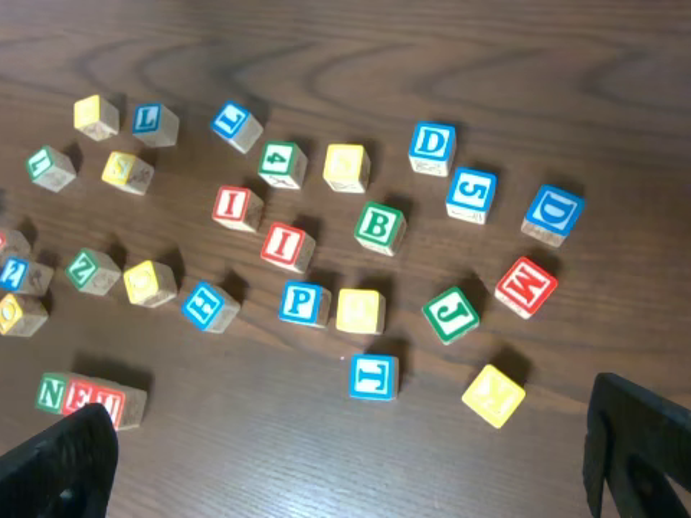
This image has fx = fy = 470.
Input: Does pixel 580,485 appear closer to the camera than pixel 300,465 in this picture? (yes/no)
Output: Yes.
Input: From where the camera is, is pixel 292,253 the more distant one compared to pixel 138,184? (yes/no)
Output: No.
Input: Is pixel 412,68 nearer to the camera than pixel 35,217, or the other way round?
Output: Pixel 412,68.
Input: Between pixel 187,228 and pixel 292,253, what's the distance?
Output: ~12.9 centimetres.
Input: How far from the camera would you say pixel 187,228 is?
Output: ~43.6 centimetres.
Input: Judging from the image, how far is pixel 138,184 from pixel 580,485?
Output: ~44.1 centimetres.
